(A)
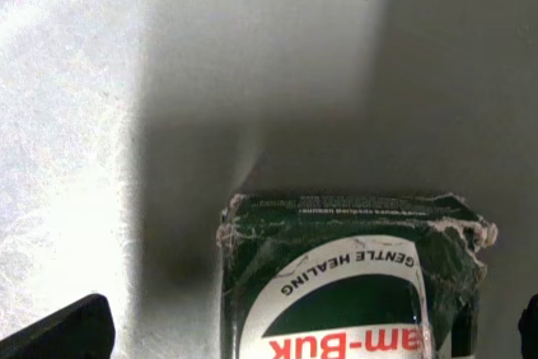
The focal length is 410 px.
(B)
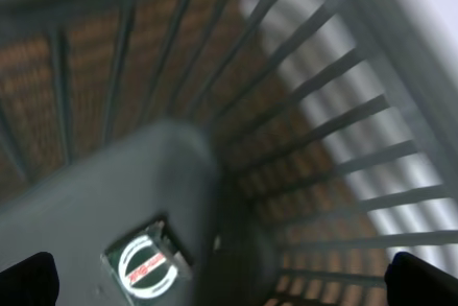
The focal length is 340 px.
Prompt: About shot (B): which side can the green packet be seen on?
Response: Left

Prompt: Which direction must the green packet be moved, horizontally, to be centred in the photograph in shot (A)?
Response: Left

